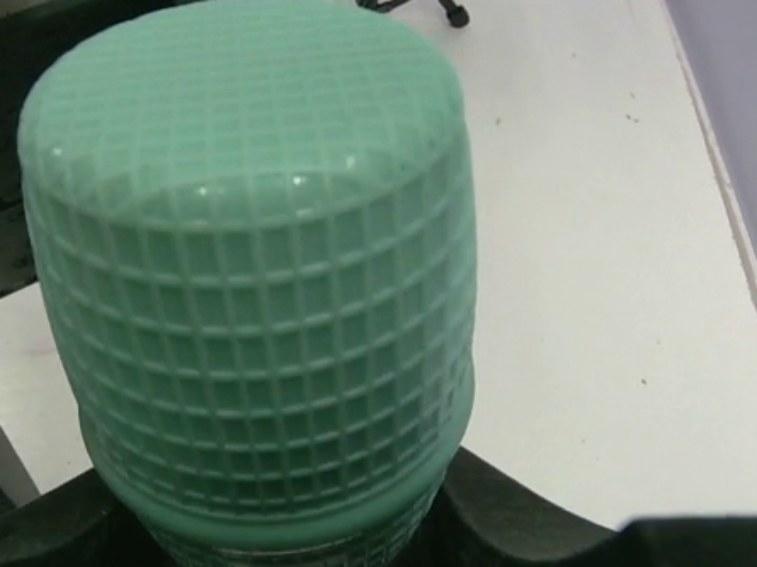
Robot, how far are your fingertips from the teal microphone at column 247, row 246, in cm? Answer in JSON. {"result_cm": 9.7}
